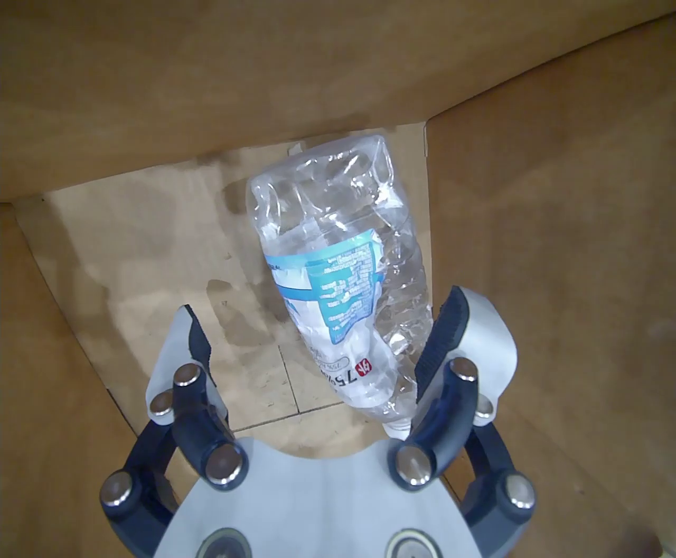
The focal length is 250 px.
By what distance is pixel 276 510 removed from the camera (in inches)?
2.21

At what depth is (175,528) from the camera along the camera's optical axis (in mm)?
54

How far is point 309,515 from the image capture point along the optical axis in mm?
56

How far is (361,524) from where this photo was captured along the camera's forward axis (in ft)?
0.18

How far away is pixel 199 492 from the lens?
0.06 m

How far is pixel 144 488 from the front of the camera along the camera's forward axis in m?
0.07

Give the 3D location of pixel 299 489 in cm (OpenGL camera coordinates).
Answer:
(-0.8, -4.8, -5.9)

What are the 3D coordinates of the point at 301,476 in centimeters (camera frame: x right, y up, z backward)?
(-0.8, -4.6, -6.1)

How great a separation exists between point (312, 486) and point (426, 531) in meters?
0.03

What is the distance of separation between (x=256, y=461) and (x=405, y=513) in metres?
0.04

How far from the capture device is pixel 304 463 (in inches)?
2.47

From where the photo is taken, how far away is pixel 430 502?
0.06 meters

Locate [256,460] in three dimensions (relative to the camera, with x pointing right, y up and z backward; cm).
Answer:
(-2.0, -4.4, -6.3)

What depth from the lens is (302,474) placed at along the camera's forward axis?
61mm
